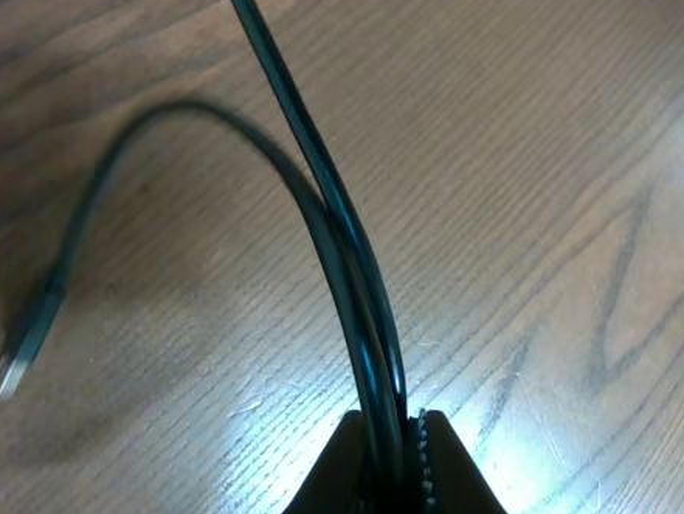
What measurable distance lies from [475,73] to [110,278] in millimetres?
184

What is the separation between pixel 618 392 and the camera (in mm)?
252

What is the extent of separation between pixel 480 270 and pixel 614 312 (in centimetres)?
8.5

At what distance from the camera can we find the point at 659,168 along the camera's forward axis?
0.876 feet

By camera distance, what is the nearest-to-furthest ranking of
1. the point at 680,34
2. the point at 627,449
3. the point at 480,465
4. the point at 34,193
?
the point at 34,193 → the point at 480,465 → the point at 627,449 → the point at 680,34

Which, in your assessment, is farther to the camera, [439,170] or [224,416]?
[439,170]

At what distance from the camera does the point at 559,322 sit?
0.244 m

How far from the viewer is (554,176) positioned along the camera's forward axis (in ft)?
0.814

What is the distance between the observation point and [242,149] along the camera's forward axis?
0.690 feet

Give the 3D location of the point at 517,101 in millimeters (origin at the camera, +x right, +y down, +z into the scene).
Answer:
(88, -78, 245)

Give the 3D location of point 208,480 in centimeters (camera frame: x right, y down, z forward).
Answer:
(-5.1, 8.7, 20.0)

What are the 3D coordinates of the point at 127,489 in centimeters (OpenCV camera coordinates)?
(-7.8, 8.6, 19.3)

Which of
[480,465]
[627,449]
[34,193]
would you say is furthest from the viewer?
[627,449]

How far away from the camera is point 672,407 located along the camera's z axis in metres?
0.261

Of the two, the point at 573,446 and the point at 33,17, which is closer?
the point at 33,17

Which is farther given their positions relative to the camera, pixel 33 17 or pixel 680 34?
pixel 680 34

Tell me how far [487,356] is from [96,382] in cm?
16.3

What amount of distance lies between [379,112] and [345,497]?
189 mm

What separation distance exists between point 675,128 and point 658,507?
213 mm

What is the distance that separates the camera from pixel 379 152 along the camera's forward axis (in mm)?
225

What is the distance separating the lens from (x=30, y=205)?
0.626 ft

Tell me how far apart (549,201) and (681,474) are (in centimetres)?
17.3

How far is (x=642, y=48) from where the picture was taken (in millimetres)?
268
